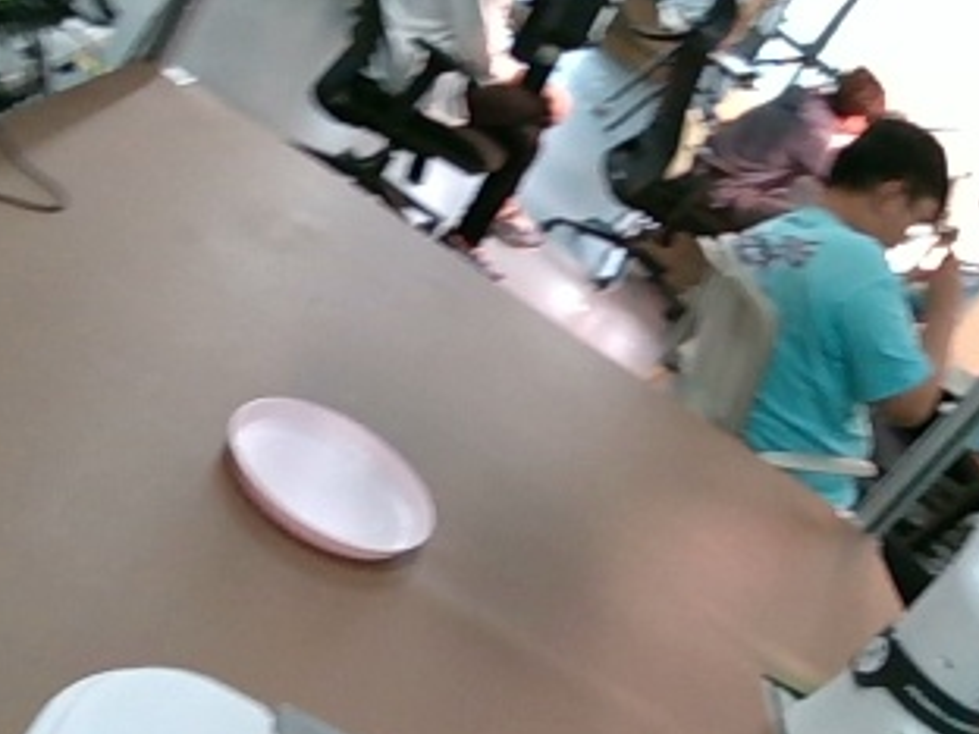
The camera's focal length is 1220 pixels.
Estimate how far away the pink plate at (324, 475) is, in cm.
101.0
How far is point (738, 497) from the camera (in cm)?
159.0
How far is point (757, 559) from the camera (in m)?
1.464
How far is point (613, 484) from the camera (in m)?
1.382
